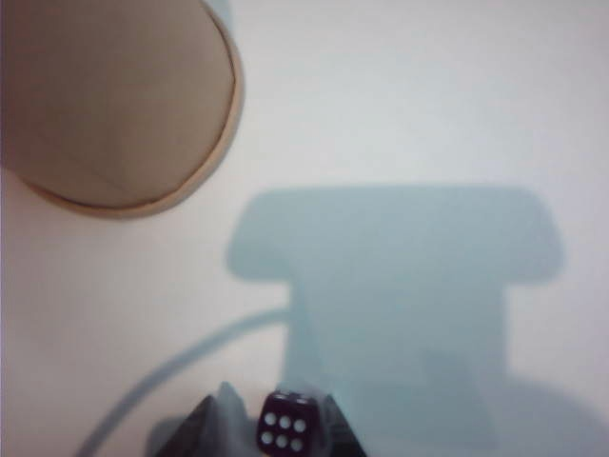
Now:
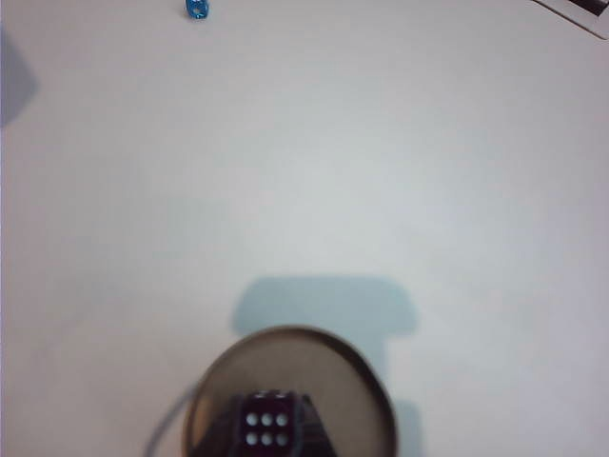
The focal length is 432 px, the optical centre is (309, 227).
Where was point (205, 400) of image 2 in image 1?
moved
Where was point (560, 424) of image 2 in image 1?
[532, 37]
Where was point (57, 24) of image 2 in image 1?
out of view
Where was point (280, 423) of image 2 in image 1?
on the gripper
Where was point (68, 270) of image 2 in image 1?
out of view
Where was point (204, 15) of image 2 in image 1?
out of view
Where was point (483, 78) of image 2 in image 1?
out of view
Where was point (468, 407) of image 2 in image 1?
[377, 38]
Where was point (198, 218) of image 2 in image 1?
out of view
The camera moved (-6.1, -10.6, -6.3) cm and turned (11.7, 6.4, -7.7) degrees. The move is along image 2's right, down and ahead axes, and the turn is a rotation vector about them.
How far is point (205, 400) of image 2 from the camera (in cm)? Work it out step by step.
Match in image 1: it moved, so can't triangulate
Depth ≈ 11.0 cm
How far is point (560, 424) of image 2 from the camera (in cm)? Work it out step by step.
Match in image 1: (532, 37)
Lens distortion: small
Corrected for the turn = (532, 37) rotated by (-11.7, -6.4, 7.7) degrees = (479, 166)
Disparity in y = 166 - 424 = -258 px
Pixels from centre = 166 - 227 = -61 px
Depth = (focal length × move down - pixels from centre × move ahead) / disparity = (432 × (-10.6) - (-61) × (-6.3)) / (-258) = (-4579.2 - 384.3) / (-258) = -4963.5 / (-258) = 19.2 cm
